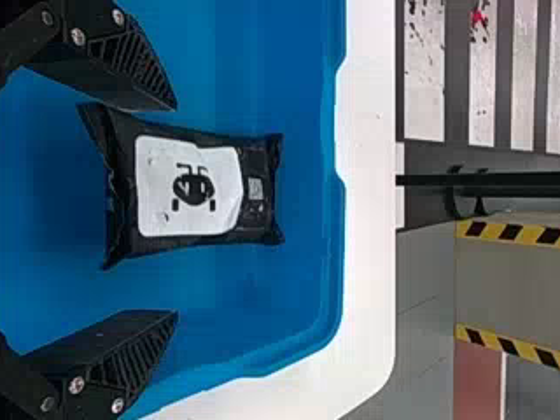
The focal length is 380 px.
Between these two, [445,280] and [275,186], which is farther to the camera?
[445,280]

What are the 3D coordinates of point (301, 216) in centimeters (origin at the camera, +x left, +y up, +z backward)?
(-1.7, -0.4, -27.8)

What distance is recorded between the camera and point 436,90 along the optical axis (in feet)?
6.34

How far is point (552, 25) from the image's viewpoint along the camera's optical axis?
3.15m

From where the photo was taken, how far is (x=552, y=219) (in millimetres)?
1968

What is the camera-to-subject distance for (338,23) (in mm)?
260

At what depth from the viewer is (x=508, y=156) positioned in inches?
103.68

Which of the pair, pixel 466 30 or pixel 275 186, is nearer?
pixel 275 186

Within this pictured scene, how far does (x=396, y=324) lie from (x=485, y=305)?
625 millimetres

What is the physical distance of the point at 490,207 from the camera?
250.1 cm

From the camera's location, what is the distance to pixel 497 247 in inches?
77.24

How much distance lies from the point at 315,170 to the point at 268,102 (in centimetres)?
6.6

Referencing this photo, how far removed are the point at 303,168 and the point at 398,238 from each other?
1.59 meters

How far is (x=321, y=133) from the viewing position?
10.36 inches

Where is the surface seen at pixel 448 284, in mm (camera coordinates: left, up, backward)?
(-972, -428, -2107)

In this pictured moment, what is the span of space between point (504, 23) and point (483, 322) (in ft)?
6.57

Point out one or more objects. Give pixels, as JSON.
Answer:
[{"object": "package", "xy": [259, 188]}]
